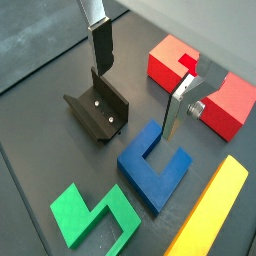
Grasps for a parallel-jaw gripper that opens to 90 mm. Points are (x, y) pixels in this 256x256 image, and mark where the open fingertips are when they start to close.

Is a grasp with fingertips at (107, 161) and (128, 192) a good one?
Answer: No

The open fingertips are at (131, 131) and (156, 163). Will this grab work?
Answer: Yes

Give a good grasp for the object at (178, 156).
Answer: [[126, 195], [151, 161]]

